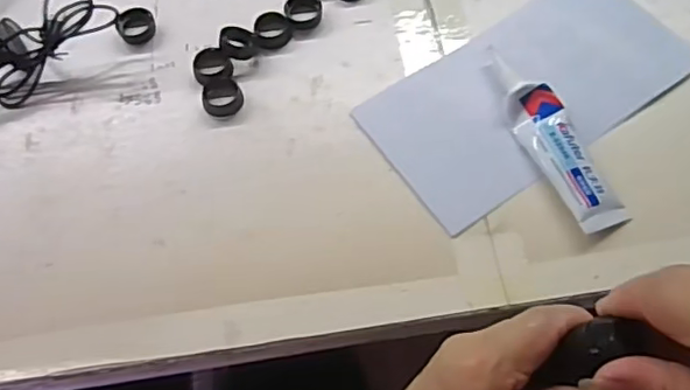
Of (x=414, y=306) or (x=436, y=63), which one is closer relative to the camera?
(x=414, y=306)

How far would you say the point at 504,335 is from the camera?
0.29 m

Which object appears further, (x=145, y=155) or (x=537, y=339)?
(x=145, y=155)

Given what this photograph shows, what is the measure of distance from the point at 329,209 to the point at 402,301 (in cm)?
7.6

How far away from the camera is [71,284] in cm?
40.9

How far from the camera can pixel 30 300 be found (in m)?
0.40

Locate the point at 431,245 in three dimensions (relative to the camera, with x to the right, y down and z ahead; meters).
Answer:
(0.055, 0.032, 0.410)

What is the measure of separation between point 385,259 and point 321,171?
0.246 feet

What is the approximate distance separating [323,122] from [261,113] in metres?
0.04

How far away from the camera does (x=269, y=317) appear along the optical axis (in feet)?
1.28

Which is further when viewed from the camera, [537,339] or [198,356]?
[198,356]

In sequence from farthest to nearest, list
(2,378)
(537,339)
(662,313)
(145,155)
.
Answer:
1. (145,155)
2. (2,378)
3. (537,339)
4. (662,313)

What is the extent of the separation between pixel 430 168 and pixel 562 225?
91 mm

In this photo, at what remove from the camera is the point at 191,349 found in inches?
15.20

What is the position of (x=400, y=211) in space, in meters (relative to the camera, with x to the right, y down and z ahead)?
(0.036, 0.011, 0.422)

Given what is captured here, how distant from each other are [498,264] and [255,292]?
0.15 m

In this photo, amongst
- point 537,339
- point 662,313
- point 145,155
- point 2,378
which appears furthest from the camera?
point 145,155

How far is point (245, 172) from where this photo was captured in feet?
1.45

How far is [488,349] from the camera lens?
29.2 cm

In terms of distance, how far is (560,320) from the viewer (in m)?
0.29

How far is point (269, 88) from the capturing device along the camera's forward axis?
0.47 metres

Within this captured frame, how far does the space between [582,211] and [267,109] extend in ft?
0.73

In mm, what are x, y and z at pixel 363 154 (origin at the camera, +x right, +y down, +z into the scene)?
(12, -27, 441)
